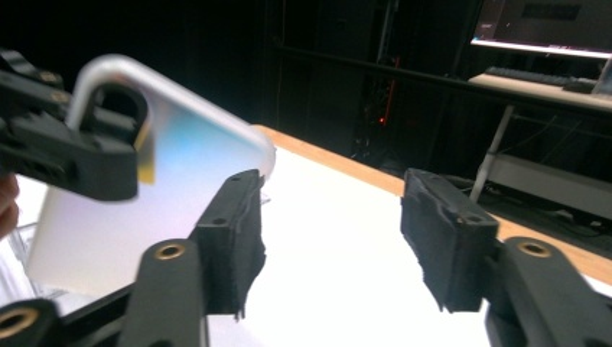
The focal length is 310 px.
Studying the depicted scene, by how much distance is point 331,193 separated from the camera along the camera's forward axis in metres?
0.45

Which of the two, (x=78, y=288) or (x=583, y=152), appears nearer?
(x=78, y=288)

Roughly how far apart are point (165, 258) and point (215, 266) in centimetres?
1.1

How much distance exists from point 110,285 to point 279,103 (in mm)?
1394

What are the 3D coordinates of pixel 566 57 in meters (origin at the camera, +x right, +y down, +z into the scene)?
(1.044, -0.464, 1.245)

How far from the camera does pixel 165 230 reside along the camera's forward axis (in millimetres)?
160

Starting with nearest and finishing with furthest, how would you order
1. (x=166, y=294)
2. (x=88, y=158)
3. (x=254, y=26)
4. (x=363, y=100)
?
1. (x=166, y=294)
2. (x=88, y=158)
3. (x=254, y=26)
4. (x=363, y=100)

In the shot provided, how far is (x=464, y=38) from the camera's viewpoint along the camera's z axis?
52.10 inches

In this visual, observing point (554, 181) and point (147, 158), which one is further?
point (554, 181)

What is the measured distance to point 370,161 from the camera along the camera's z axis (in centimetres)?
200.7

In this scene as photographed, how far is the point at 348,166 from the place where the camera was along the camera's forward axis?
1.894 feet

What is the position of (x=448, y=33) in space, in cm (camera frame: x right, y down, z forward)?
(81.5, -79.3, 177.9)

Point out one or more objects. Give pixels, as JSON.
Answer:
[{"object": "case", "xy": [179, 188]}]

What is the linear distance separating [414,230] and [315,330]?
19.6 centimetres

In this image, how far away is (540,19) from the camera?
4.125 ft

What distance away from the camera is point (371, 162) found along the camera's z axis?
2.00 m

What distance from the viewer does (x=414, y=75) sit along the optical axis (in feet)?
3.39

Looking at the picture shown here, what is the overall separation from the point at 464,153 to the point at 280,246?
1.69m
